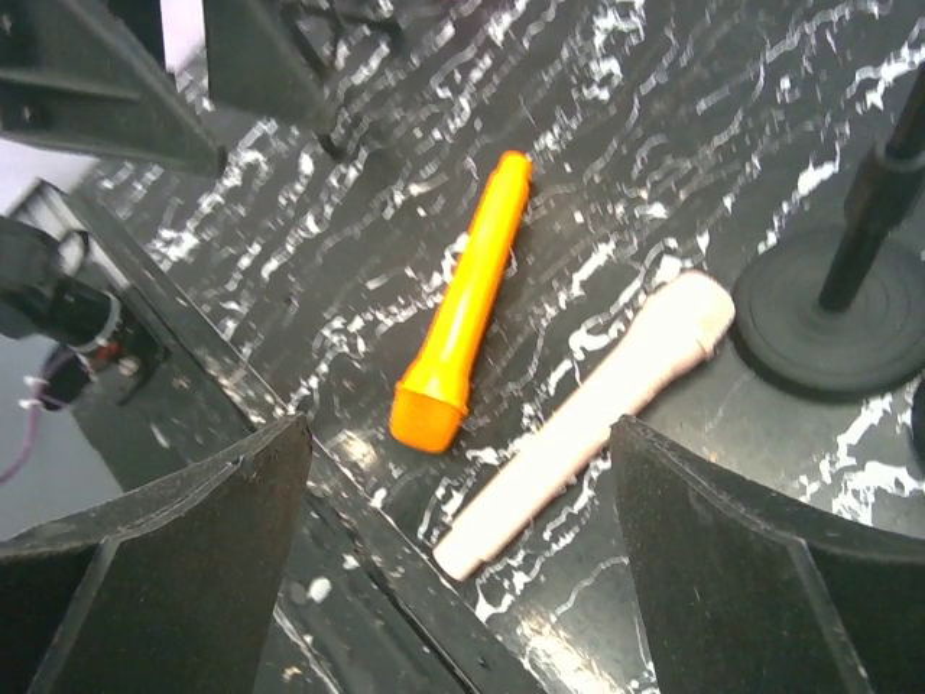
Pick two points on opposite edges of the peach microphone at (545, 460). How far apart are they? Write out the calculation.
Physical size ≈ 23.2 cm
Edges: (440, 566), (719, 286)
Size in the image = √((719 − 440)² + (566 − 286)²) = 395 px
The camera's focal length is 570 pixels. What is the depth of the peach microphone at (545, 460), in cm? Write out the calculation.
Distance = focal length × physical size / size in the image = 570 × 23.2 / 395 = 33.5 cm
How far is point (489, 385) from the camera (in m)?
0.40
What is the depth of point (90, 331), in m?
0.54
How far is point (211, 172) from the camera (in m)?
0.21
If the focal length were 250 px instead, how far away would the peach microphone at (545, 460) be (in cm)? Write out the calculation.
Distance = focal length × physical size / size in the image = 250 × 23.2 / 395 = 14.7 cm
